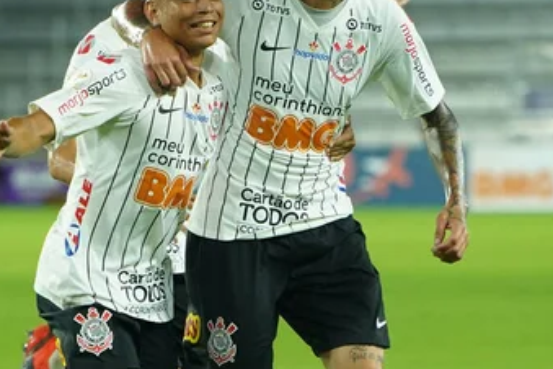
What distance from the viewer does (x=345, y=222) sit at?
12.1m

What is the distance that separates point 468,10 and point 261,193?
183 feet

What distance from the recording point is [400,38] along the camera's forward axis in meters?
12.3

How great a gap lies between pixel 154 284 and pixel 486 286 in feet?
64.6

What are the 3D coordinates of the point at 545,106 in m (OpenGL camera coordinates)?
(4.43, 1.27, -59.51)

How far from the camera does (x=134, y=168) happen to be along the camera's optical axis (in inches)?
439

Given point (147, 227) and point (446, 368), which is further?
point (446, 368)

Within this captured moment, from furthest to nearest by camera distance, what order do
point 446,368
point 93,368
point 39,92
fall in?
point 39,92, point 446,368, point 93,368

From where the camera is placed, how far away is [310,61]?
11904 millimetres

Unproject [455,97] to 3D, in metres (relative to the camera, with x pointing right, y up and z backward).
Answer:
(3.10, 1.51, -62.61)

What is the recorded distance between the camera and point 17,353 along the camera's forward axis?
73.1 ft

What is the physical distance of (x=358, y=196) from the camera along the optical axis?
56.2 metres

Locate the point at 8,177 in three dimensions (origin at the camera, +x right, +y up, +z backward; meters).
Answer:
(-4.52, 0.12, -61.21)

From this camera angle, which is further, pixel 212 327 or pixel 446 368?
pixel 446 368

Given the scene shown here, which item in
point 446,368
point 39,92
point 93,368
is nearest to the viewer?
point 93,368

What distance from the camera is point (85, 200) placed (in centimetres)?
1124

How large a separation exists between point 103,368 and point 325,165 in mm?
1540

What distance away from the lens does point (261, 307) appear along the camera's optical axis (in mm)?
11846

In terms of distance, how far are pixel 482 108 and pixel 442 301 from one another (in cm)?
3360

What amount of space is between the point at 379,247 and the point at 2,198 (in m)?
22.4

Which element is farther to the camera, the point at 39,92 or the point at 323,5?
the point at 39,92

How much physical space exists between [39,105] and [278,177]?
158cm

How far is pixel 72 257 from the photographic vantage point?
440 inches
